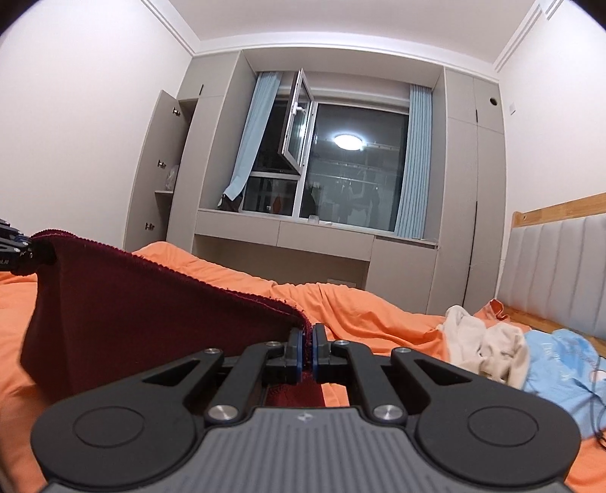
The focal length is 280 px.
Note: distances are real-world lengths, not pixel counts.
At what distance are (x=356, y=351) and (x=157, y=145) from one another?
104.04 inches

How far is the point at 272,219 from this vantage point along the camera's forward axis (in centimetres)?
202.6

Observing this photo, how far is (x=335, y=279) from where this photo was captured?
2098mm

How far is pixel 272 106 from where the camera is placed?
2605 mm

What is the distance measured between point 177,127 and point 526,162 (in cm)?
297.4

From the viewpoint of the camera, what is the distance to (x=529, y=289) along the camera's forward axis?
101.0 centimetres

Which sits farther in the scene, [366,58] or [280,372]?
[366,58]

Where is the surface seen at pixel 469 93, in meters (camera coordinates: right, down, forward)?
(1.377, -1.438, 1.754)

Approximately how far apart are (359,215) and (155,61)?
8.188 feet

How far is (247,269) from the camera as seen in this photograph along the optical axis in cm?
224.0

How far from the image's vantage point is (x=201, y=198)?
212.7 cm

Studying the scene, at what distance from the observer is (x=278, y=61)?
222.9 cm

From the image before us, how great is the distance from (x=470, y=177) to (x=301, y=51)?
6.040 feet

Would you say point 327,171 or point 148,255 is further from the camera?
point 327,171

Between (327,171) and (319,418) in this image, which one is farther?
(327,171)

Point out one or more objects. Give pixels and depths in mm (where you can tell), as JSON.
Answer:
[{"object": "padded headboard", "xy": [556, 265]}, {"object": "cream garment", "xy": [488, 345], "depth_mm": 662}, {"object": "light blue garment", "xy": [560, 360]}]

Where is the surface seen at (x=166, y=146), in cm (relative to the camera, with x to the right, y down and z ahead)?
(-128.8, -108.6, 220.6)

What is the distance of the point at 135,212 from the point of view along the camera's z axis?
80.25 inches
